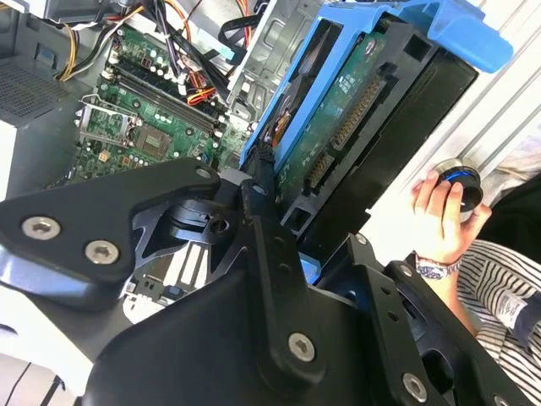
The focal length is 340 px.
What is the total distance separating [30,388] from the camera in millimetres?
1259

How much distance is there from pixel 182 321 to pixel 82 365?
1.8 centimetres

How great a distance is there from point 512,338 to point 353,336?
73.0 cm

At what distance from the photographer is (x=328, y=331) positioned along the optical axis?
0.08m

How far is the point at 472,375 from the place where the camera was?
81 mm

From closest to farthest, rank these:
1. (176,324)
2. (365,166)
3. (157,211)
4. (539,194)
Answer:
(176,324) < (157,211) < (365,166) < (539,194)

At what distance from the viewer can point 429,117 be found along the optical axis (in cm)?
10.9

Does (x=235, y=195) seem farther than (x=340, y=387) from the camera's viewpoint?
Yes

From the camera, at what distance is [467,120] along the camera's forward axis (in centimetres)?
45.3

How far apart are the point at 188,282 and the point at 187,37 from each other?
1.050 feet

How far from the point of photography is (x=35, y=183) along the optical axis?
1.324ft

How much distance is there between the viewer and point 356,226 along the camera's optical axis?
4.96 inches

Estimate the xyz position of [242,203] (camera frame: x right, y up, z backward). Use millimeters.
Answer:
(-9, -1, -113)

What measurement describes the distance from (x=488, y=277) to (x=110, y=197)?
80.6cm

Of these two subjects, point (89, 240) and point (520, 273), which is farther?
point (520, 273)

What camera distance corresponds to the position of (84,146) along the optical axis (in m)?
0.47

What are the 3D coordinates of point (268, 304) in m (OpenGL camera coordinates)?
(0.000, -0.020, -0.067)

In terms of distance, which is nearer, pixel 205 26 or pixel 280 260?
pixel 280 260

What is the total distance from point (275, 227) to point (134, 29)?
0.41 meters

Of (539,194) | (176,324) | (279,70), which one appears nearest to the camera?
(176,324)

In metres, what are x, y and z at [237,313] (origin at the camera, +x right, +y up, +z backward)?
(-0.007, -0.024, -0.071)

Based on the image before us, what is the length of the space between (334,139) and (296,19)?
0.617 feet

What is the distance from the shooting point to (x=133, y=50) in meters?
0.40
